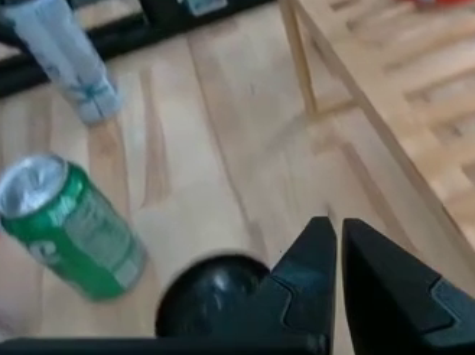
Measured side to side, is the green can larger than 3 cm?
Yes.
Estimate the actual length of the green can.
13.0 cm, roughly.
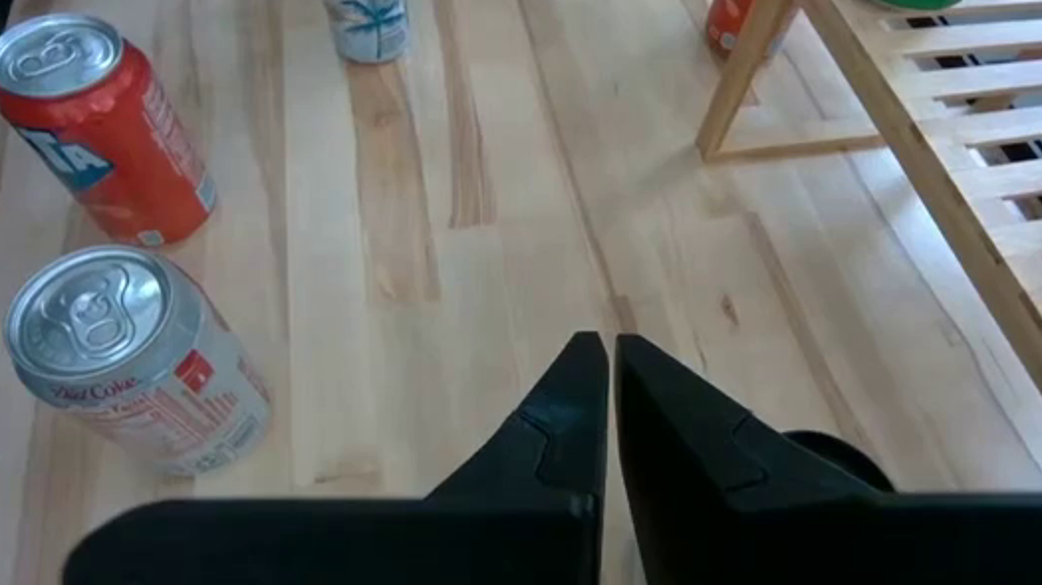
Measured side to side, is the red can @ <78, 94> larger than 10 cm?
No.
